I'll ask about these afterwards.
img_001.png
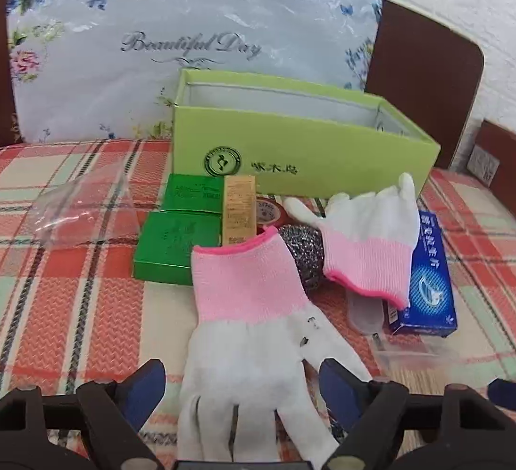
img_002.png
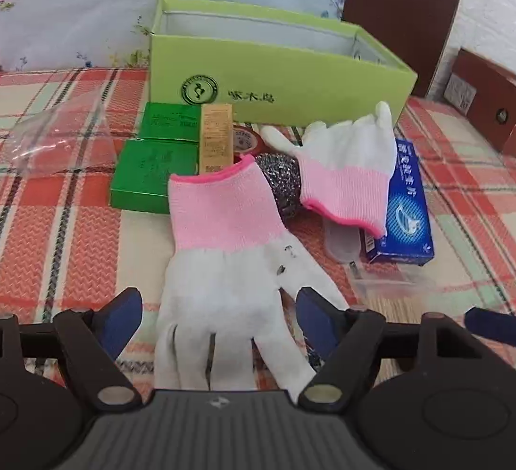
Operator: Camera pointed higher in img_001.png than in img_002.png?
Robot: yes
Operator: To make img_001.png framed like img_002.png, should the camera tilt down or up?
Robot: down
